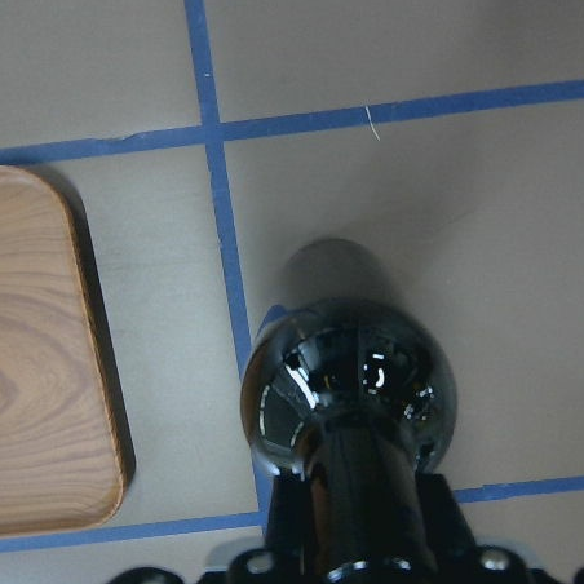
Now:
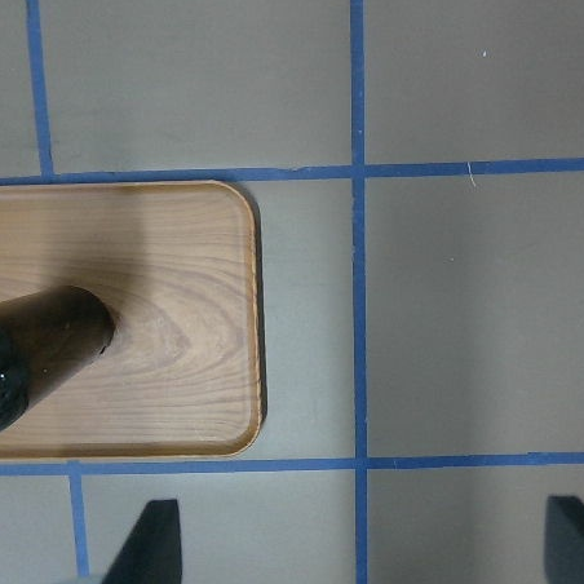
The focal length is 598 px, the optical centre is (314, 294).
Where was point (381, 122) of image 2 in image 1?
[236, 58]
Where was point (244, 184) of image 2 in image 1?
[55, 165]
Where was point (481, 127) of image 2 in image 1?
[379, 53]
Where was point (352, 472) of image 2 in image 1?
[257, 529]
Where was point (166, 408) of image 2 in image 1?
[2, 473]
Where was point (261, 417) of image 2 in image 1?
[125, 476]
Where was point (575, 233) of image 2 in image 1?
[525, 193]
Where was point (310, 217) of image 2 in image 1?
[154, 204]
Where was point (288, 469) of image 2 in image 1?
[175, 533]
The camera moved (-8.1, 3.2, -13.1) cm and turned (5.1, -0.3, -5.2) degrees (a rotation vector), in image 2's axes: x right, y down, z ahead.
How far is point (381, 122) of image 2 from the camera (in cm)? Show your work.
In image 1: (236, 58)
Lens distortion: small
Without the rotation = (236, 58) rotated by (-5.1, 0.3, 5.2) degrees = (260, 112)
Disparity in x = 260 − 381 = -121 px
Pixels from centre = 260 − 314 = -54 px
Depth = (focal length × move right − pixels from centre × move ahead) / disparity = (598 × (-8.1) − (-54) × (-13.1)) / (-121) = (-4843.8 − 707.4) / (-121) = -5551.2 / (-121) = 45.9 cm
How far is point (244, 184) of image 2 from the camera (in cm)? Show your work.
In image 1: (55, 165)
Lens distortion: small
Without the rotation = (55, 165) rotated by (-5.1, 0.3, 5.2) degrees = (73, 198)
Disparity in x = 73 − 244 = -171 px
Pixels from centre = 73 − 314 = -241 px
Depth = (focal length × move right − pixels from centre × move ahead) / disparity = (598 × (-8.1) − (-241) × (-13.1)) / (-171) = (-4843.8 − 3157.1) / (-171) = -8000.9 / (-171) = 46.8 cm
